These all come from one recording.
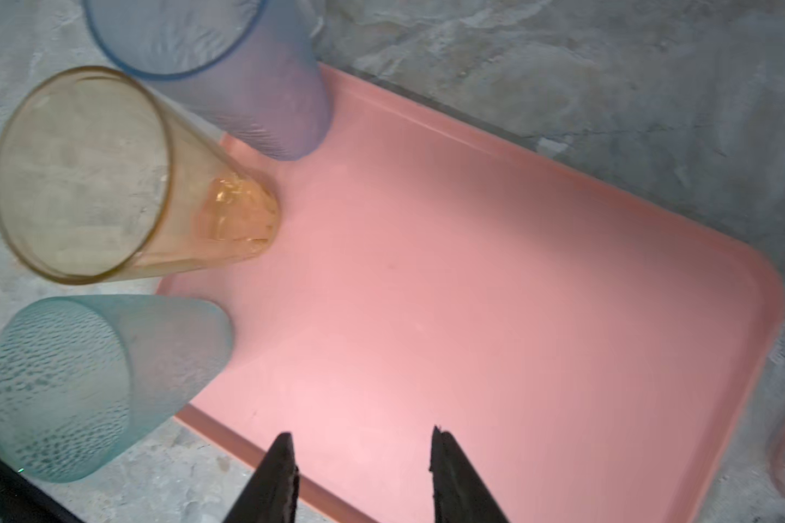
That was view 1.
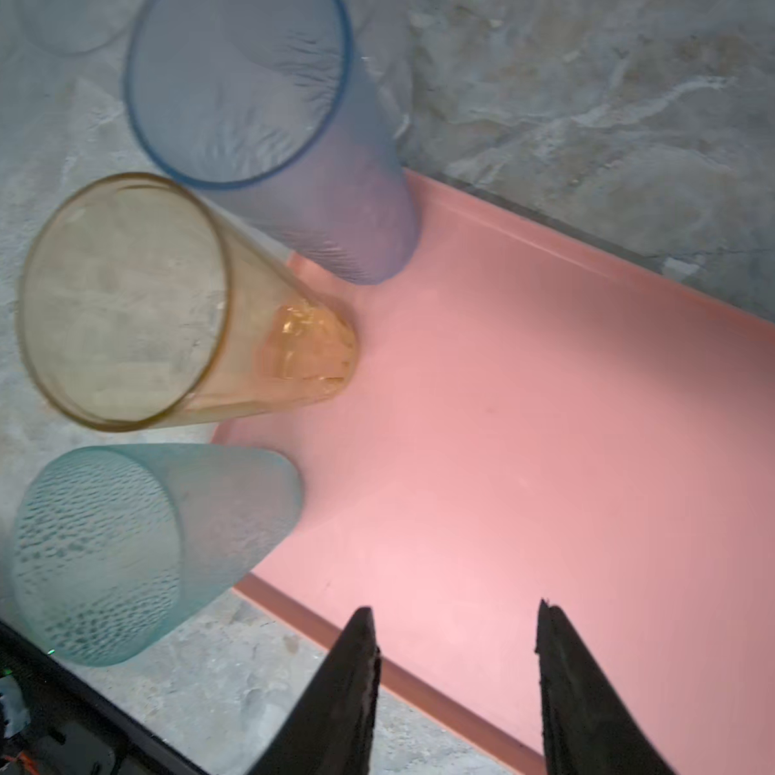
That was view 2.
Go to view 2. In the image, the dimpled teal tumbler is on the left.
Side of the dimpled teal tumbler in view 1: left.
